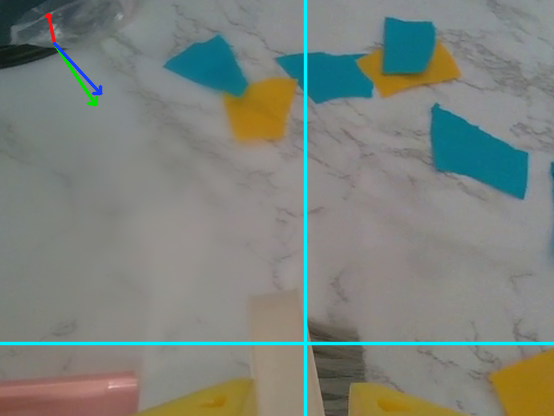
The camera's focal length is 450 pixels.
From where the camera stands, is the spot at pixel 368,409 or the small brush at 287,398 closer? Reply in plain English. Of the spot at pixel 368,409 and the small brush at 287,398, the one in front from the camera's view is the spot at pixel 368,409.
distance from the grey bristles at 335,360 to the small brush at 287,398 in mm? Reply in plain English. The vector from the grey bristles at 335,360 to the small brush at 287,398 has a length of 144 millimetres.
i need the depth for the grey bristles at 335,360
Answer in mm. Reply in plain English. The range from the camera to the grey bristles at 335,360 is 231 millimetres.
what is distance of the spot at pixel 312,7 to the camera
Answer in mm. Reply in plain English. The range from the camera to the spot at pixel 312,7 is 352 millimetres.
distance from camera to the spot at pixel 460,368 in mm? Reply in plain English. The spot at pixel 460,368 is at a depth of 227 millimetres.
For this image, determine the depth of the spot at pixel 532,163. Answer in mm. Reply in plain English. Along the camera's viewing axis, the spot at pixel 532,163 is 281 millimetres out.
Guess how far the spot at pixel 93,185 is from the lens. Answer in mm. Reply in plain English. The depth at the spot at pixel 93,185 is 288 millimetres.
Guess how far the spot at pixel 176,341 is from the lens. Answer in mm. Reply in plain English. From the lens, the spot at pixel 176,341 is about 241 millimetres away.
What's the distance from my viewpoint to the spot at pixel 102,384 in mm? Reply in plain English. The estimated depth of the spot at pixel 102,384 from the camera is 226 millimetres.
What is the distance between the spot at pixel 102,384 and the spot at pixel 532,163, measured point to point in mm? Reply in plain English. The 3D distance between the spot at pixel 102,384 and the spot at pixel 532,163 comes to 284 millimetres.
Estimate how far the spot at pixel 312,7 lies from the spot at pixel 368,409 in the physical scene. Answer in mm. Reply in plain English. The segment joining the spot at pixel 368,409 and the spot at pixel 312,7 has a length of 337 millimetres.
